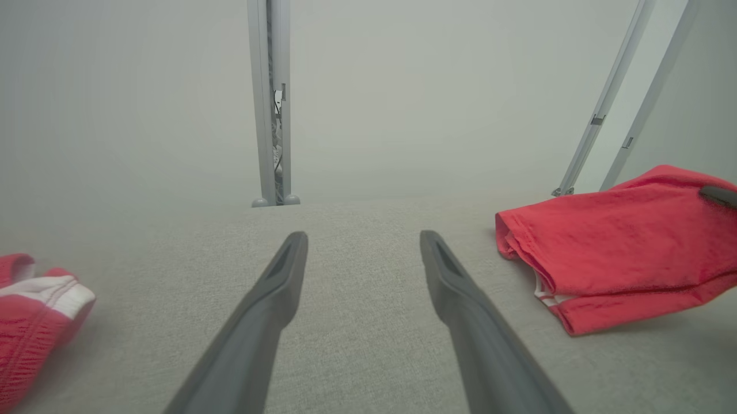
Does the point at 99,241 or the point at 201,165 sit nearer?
the point at 99,241

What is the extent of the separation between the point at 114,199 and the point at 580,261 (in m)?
0.808

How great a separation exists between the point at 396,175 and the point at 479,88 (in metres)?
0.314

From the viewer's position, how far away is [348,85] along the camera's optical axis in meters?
0.633

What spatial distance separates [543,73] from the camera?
2.516 ft

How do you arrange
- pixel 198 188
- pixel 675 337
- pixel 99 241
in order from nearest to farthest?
pixel 675 337
pixel 99 241
pixel 198 188

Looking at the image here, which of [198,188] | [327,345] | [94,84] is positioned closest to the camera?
[327,345]

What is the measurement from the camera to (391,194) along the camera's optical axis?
811mm

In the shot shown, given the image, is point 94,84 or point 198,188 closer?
point 94,84

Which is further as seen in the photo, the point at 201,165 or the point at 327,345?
the point at 201,165

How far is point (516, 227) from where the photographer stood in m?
0.329

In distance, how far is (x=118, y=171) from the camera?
0.551 meters

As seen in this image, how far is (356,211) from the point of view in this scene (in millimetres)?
411

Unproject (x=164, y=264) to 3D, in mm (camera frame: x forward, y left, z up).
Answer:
(263, 192, -40)

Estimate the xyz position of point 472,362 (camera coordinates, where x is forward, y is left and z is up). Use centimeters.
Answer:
(6.6, -2.5, -3.3)

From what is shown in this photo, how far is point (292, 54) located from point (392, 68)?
22.3cm

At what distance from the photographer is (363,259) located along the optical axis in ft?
0.979

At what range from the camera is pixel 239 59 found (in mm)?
534

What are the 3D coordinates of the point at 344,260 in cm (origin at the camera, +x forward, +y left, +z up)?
(29.3, 2.4, -4.0)

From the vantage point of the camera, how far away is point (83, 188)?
54.4cm

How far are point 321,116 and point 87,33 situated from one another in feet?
1.397

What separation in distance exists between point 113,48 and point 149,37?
63mm

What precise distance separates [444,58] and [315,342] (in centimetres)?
70.4
